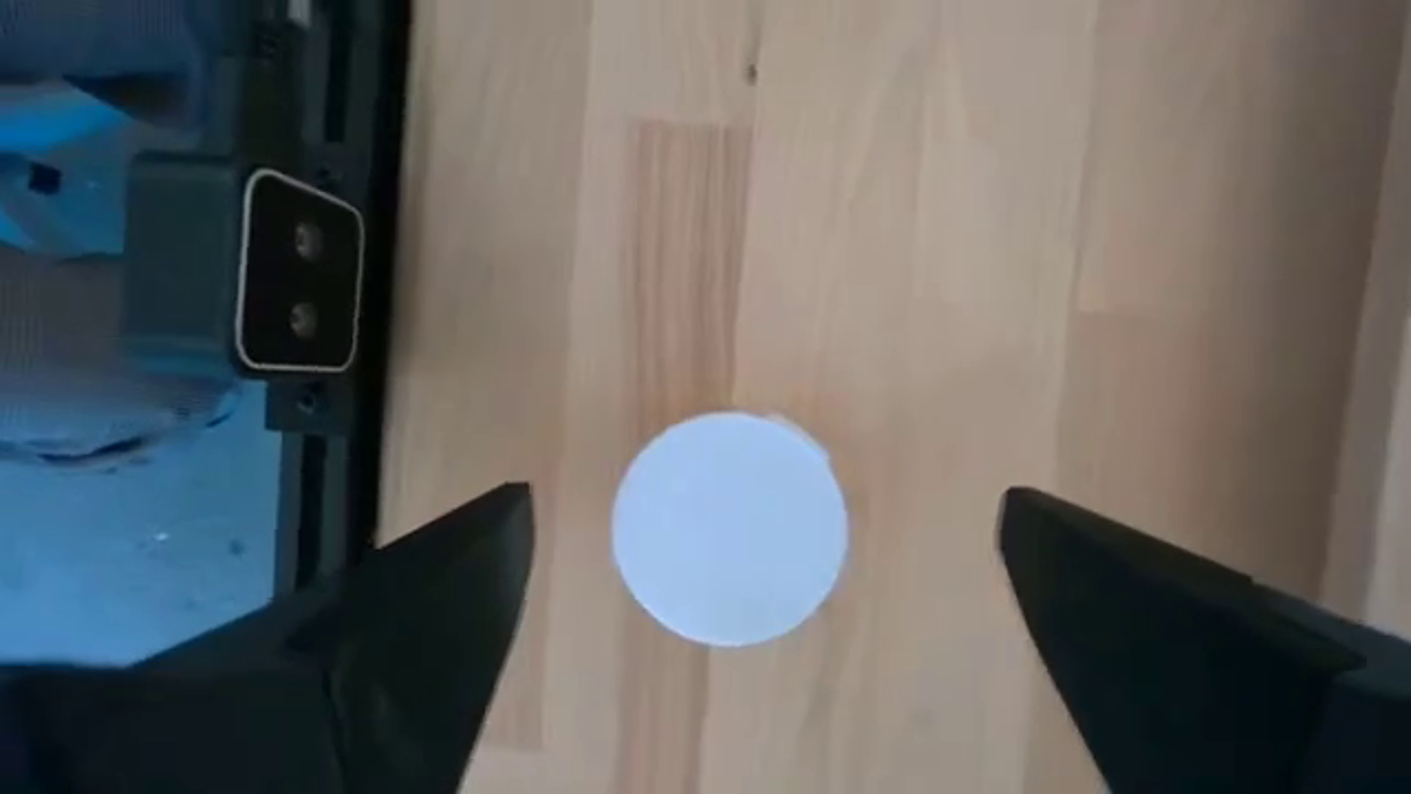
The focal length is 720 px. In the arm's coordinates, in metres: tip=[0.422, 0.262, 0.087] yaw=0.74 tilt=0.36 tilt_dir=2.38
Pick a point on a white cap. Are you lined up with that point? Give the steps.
White cap: pixel (733, 530)
Spot straight below the gripper: (761, 490)
Offset right in the image ≈ -0.005 m
Offset up in the image ≈ -0.008 m
Image right, in the arm's axes = (cos(yaw), sin(yaw)) = (cos(0.74), sin(0.74)) = (0.738, 0.674)
Image up, in the arm's axes = (-sin(yaw), cos(yaw)) = (-0.674, 0.738)
Move = offset right × image right + offset up × image up = -0.005 × (0.738, 0.674) + (-0.008) × (-0.674, 0.738) = (0.002, -0.009) m
New position = tip + move = (0.422, 0.262) + (0.002, -0.009) = (0.424, 0.253) m
Length of the move = √(0.002² + (-0.009)²) = 0.009 m
Lined up (within 0.02 m)? 0.009 < 0.02, so yes
